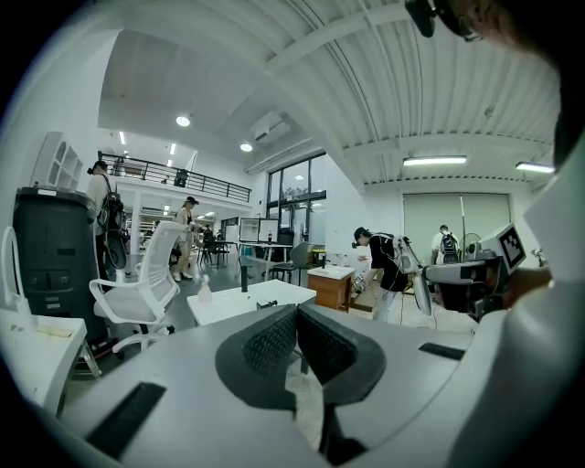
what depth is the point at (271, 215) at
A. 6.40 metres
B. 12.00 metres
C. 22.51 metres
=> A. 6.40 metres
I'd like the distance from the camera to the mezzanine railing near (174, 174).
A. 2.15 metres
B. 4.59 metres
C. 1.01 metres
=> B. 4.59 metres
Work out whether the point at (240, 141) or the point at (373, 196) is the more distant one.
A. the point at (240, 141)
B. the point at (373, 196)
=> A. the point at (240, 141)
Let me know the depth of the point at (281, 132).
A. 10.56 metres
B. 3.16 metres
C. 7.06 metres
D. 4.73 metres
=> D. 4.73 metres
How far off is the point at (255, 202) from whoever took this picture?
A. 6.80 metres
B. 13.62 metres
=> A. 6.80 metres
